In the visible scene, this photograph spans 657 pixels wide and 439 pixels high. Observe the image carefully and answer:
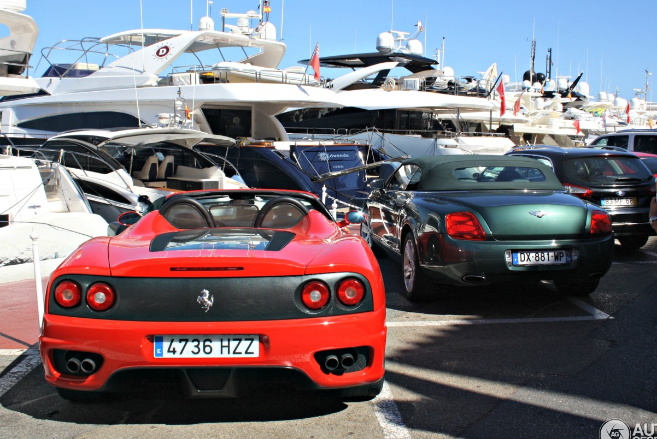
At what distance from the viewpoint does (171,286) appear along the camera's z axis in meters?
3.14

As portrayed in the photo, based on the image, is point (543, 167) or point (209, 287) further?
point (543, 167)

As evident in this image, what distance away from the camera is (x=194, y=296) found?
3.13 m

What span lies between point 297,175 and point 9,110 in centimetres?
1256

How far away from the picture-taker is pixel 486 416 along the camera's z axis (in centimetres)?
349

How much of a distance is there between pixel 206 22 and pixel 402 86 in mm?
8605

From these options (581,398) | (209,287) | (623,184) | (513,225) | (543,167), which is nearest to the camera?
(209,287)

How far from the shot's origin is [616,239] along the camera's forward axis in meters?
9.49

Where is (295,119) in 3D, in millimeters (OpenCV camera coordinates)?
(-1486, -4506, 28730)

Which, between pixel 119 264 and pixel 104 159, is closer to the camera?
pixel 119 264

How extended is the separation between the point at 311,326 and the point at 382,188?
16.4 feet

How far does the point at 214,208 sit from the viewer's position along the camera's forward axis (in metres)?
4.97

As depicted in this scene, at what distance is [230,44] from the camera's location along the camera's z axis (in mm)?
22316

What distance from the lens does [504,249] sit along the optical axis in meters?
5.41

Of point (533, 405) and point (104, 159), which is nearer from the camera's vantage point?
point (533, 405)

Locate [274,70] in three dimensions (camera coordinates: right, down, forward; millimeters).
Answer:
(-1804, -4992, 21435)

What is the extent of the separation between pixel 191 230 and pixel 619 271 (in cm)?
566

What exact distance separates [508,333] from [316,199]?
1911mm

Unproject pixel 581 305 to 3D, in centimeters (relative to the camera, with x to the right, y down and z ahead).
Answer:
(240, 82, 605)

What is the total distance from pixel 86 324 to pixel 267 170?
41.0 feet

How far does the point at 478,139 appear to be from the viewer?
23897mm

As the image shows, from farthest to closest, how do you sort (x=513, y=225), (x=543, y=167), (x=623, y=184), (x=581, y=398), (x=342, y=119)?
(x=342, y=119) → (x=623, y=184) → (x=543, y=167) → (x=513, y=225) → (x=581, y=398)

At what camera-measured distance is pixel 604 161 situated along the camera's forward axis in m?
8.76
